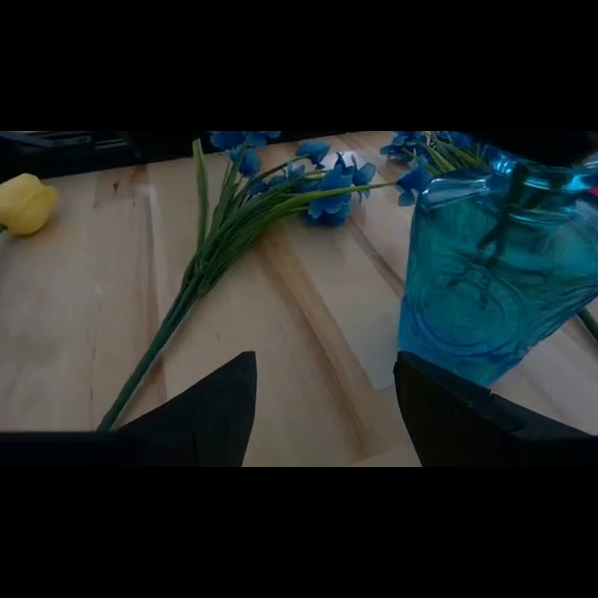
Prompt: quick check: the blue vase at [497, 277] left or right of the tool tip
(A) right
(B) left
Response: (A) right

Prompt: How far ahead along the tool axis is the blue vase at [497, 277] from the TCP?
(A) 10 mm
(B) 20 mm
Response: (A) 10 mm

